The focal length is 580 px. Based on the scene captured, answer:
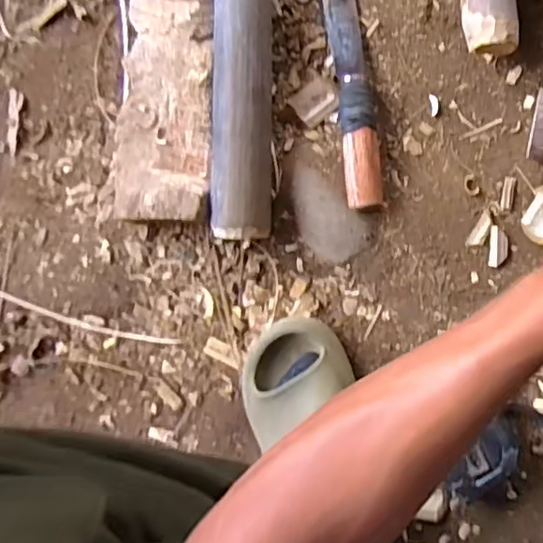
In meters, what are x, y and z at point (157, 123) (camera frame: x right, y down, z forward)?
(-0.112, -0.159, 0.628)

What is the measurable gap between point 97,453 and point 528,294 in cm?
26.9

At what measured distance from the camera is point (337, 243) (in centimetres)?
61.2

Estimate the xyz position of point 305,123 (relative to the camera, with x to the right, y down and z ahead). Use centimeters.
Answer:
(3.9, -16.3, 62.3)

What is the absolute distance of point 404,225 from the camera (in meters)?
0.60

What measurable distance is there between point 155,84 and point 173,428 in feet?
1.18

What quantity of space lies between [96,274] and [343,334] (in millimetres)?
270

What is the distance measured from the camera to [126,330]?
69.8cm

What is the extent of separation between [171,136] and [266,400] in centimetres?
28.1

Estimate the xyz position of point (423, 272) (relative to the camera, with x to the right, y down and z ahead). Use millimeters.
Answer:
(162, 0, 602)

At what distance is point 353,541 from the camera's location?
1.050 ft

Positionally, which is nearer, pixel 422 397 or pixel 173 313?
pixel 422 397

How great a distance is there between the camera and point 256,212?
0.60m

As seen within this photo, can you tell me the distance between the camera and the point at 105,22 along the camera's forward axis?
68.4 cm

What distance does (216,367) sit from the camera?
0.68m

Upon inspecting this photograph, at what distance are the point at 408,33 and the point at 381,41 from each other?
0.03 m

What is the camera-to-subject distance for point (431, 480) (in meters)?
0.33

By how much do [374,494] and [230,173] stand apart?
36.3 cm

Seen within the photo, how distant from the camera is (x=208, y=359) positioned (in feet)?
2.23
